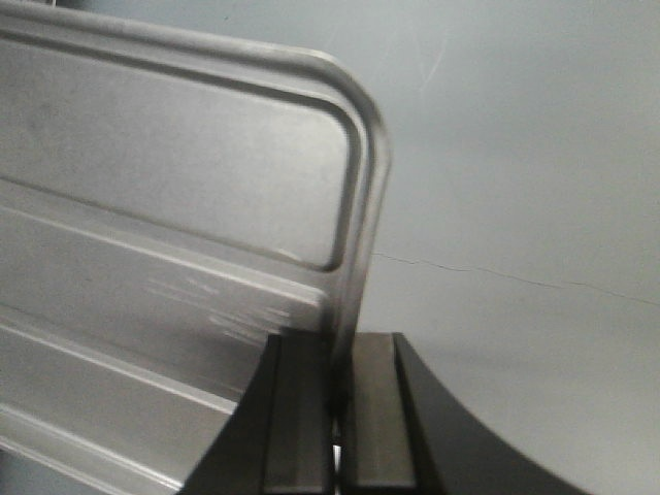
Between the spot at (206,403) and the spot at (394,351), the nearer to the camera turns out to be the spot at (394,351).
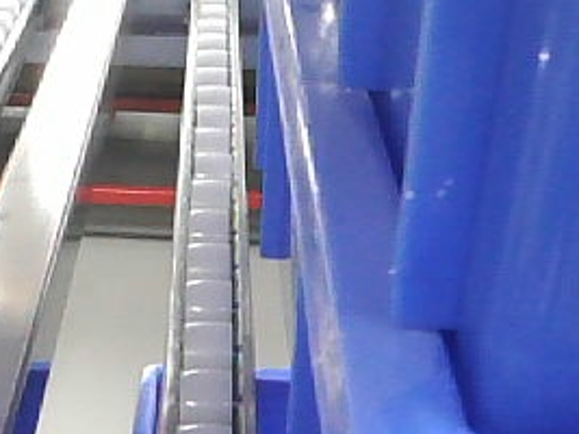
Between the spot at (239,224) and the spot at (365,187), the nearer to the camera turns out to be the spot at (365,187).
